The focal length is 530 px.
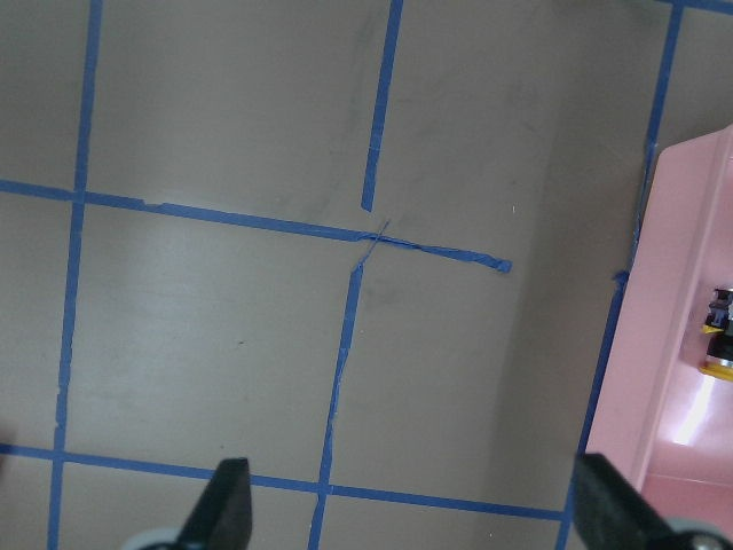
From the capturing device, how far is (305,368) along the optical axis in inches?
18.87

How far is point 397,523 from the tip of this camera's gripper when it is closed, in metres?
0.39

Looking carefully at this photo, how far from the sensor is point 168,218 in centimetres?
45.6

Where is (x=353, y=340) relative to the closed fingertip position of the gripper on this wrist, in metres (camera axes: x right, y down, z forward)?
(-0.025, 0.000, 0.317)

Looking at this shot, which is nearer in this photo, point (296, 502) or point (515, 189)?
point (515, 189)

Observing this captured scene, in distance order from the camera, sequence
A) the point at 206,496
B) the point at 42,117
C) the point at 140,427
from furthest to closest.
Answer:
the point at 140,427
the point at 42,117
the point at 206,496

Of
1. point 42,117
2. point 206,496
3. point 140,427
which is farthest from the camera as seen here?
point 140,427

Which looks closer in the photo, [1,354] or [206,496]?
[206,496]

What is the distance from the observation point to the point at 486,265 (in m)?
0.47

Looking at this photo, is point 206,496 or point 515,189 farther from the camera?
point 515,189

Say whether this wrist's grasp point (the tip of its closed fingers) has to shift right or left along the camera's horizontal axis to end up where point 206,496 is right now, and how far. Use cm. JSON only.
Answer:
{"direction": "left", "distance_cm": 5.0}

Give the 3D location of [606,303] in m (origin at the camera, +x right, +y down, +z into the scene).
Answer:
(0.215, 0.024, 0.480)

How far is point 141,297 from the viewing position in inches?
18.30

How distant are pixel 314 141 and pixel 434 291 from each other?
167 millimetres

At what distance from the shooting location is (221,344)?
1.553 feet

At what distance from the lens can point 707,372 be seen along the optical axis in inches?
18.32

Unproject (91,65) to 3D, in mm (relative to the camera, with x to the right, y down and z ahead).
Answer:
(-228, -174, 436)

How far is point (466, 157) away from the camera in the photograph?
457mm

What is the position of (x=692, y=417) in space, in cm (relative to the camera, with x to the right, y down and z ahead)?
(30.3, 13.2, 49.5)

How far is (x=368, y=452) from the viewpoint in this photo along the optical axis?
0.49 meters

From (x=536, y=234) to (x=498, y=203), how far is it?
0.144 ft

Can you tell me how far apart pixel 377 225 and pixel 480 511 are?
0.29 meters

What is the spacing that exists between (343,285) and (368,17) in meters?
0.23

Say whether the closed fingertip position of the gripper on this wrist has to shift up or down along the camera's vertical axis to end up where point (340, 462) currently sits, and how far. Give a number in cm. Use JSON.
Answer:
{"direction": "down", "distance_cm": 11.4}

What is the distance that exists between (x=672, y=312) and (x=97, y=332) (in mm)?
471

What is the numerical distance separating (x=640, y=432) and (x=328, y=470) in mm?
268

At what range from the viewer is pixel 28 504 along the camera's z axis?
489 mm
